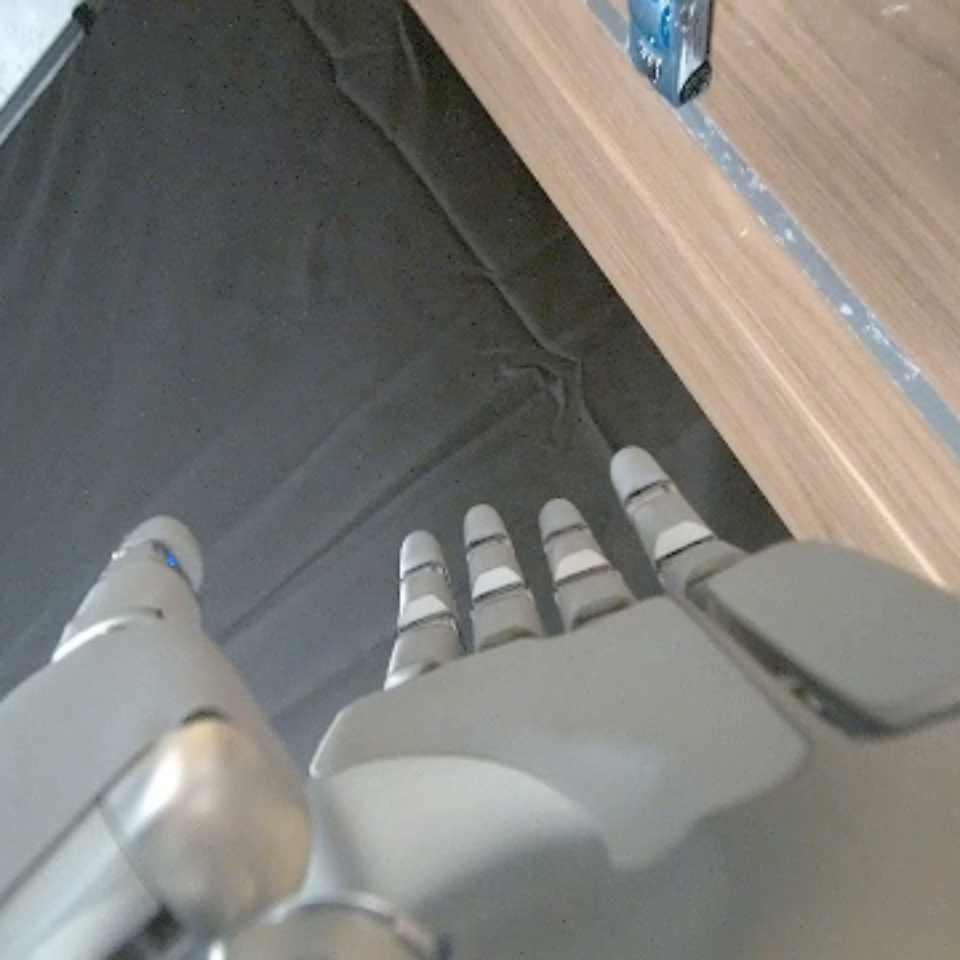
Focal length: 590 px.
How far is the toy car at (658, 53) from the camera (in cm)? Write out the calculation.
Real span ≈ 3.0 cm
Edge pixels: (630, 53), (710, 53)
Apparent span = 710 − 630 = 80 px
Depth = focal length × real span ÷ apparent span = 590 × 3.0 ÷ 80 = 22.1 cm
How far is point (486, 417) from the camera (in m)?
0.57
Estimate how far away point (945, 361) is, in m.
0.21
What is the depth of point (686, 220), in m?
0.33
